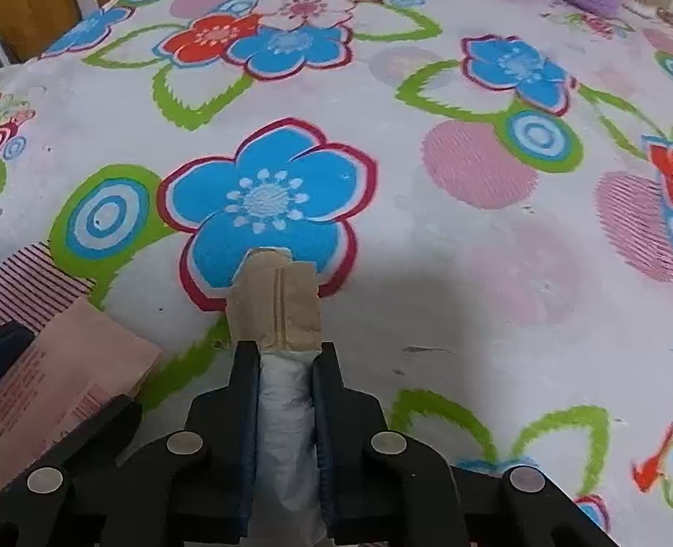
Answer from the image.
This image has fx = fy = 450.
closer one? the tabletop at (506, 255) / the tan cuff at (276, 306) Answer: The tan cuff.
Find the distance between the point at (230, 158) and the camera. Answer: Roughly 18.6 cm.
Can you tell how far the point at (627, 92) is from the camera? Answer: Roughly 23.6 cm.
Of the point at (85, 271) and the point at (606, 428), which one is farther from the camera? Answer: The point at (85, 271).
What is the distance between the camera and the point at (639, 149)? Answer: Roughly 20.4 cm.
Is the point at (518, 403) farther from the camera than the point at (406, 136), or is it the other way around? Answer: The point at (406, 136).
